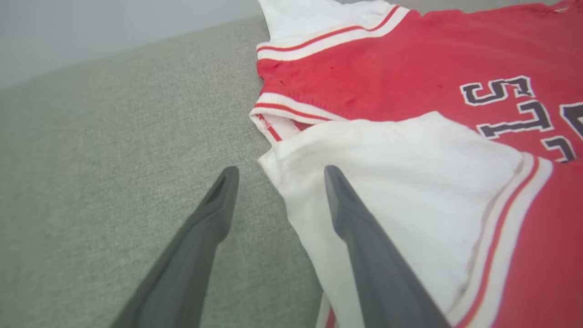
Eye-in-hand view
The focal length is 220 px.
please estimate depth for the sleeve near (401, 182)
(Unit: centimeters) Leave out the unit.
12.8
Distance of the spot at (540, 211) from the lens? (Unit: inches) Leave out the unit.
4.5
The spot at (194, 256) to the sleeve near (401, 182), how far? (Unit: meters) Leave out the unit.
0.111
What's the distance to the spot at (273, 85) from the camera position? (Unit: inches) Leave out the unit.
6.6
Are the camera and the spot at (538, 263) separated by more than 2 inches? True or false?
true
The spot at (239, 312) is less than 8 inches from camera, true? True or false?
true
